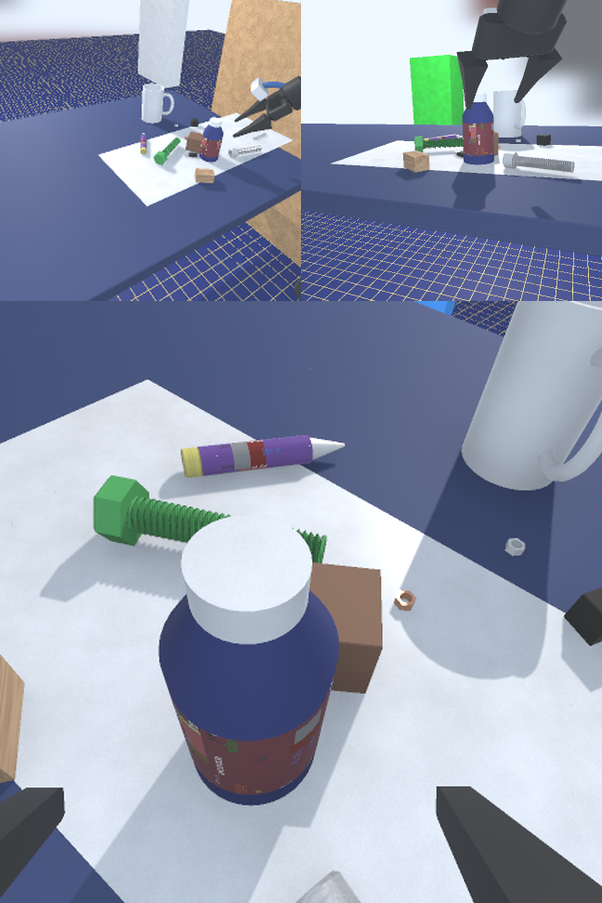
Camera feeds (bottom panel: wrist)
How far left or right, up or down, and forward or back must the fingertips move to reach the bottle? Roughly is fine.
left 3 millimetres / up 22 millimetres / forward 24 millimetres

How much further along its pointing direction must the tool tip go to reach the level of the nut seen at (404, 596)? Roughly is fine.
161 millimetres

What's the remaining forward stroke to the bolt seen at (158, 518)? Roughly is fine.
160 millimetres

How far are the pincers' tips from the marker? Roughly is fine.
241 millimetres

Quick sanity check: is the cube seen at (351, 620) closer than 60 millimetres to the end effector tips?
no

